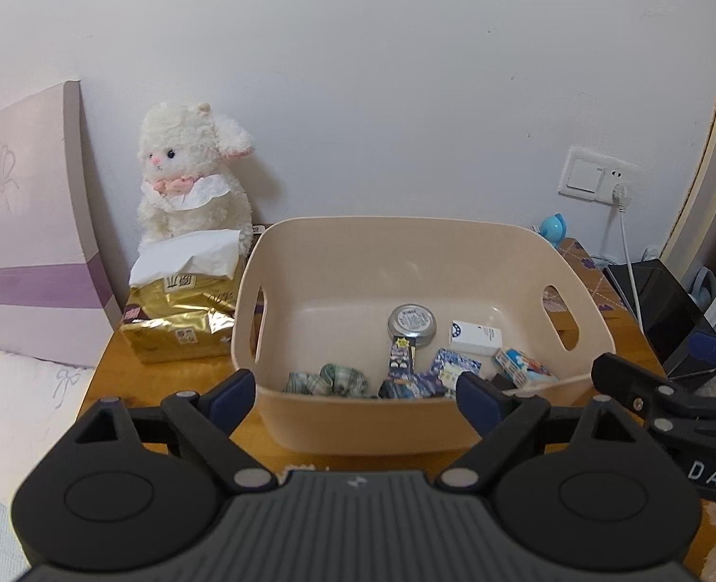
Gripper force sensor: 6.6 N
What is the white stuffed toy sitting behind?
The gold pack of tissues
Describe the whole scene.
A large beige basket holding a round tin and several small packages sits on a wooden surface against a pale wall. To its left are a fluffy white stuffed animal and a gold tissue pack, and on the right a plug is in a wall socket. Black gripper parts fill the bottom of the view.
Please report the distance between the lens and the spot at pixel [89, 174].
approx. 45.0 cm
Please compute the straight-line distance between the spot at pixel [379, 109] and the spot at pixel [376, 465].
approx. 43.3 cm
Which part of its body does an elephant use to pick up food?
An elephant picks up food with its trunk.
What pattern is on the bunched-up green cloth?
A plaid check
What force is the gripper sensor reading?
The gripper force sensor reads 6.6 N.
